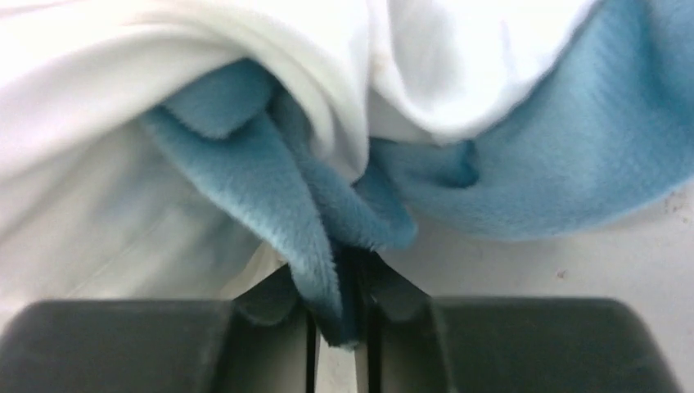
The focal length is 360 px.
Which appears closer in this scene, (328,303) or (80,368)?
(80,368)

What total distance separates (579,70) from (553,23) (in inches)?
0.67

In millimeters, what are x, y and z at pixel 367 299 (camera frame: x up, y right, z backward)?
(-24, 5, -81)

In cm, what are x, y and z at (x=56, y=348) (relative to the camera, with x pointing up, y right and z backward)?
(-1.3, -2.5, -3.1)

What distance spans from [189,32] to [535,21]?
10.4 cm

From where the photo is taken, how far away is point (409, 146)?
13.7 centimetres

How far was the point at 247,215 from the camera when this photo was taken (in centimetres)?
9.0

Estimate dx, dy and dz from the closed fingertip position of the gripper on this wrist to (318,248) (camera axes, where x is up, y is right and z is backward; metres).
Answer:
(0.005, -0.004, 0.058)

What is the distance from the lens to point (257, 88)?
0.329 feet

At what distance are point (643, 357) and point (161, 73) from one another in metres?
0.105

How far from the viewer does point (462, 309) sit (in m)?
0.033

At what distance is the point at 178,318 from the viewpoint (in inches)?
1.29

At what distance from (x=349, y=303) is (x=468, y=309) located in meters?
0.075

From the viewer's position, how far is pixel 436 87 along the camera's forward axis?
0.119 meters

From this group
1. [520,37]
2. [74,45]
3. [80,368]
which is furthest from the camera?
[520,37]

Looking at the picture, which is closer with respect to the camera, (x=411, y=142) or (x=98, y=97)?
(x=98, y=97)

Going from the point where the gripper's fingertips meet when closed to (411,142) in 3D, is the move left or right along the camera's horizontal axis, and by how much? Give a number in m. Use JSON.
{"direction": "right", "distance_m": 0.029}

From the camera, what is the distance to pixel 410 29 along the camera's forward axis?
117 mm

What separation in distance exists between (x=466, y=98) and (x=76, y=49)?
109 mm

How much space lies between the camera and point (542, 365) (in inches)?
1.18

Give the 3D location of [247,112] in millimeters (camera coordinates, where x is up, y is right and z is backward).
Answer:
(23, -27, -99)

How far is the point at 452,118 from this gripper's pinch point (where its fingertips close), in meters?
0.067

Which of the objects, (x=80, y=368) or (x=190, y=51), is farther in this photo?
(x=190, y=51)

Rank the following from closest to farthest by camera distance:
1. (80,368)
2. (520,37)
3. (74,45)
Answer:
(80,368) → (74,45) → (520,37)

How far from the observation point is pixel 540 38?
0.112m
